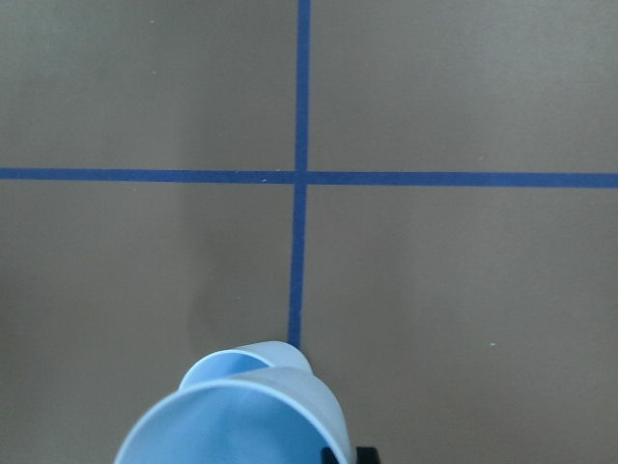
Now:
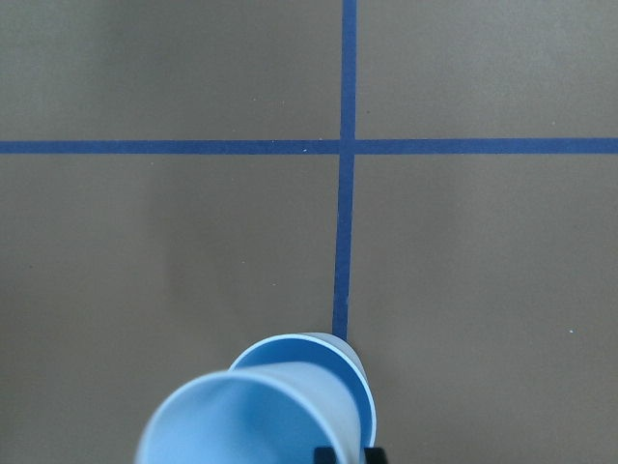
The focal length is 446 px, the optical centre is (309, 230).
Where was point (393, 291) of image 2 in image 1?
[339, 305]
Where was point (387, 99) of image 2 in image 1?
[336, 135]
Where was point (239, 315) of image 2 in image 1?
[208, 324]
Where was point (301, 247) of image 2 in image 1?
[261, 266]
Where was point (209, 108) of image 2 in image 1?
[182, 142]
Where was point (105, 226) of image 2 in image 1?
[94, 245]
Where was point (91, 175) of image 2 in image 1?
[81, 200]
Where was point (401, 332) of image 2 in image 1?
[345, 340]
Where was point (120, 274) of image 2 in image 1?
[106, 287]
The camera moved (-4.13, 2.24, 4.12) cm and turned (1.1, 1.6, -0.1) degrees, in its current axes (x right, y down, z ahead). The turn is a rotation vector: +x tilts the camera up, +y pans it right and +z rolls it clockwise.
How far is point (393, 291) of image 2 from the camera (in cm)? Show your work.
Same point in image 1: (339, 305)
Lens distortion: small
Without the rotation = (339, 305) rotated by (-1.1, -1.6, 0.1) degrees = (326, 314)
Disparity in x = 326 - 393 = -67 px
Pixels from centre = 326 - 309 = 17 px
Depth = (focal length * move right - pixels from centre * move ahead) / disparity = (446 * (-4.13) - 17 * 4.12) / (-67) = (-1841.98 - 70.04) / (-67) = -1912.02 / (-67) = 28.5 cm
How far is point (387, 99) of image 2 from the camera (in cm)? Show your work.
Same point in image 1: (336, 135)
Lens distortion: small
Without the rotation = (336, 135) rotated by (-1.1, -1.6, 0.1) degrees = (324, 144)
Disparity in x = 324 - 387 = -63 px
Pixels from centre = 324 - 309 = 15 px
Depth = (focal length * move right - pixels from centre * move ahead) / disparity = (446 * (-4.13) - 15 * 4.12) / (-63) = (-1841.98 - 61.8) / (-63) = -1903.78 / (-63) = 30.2 cm
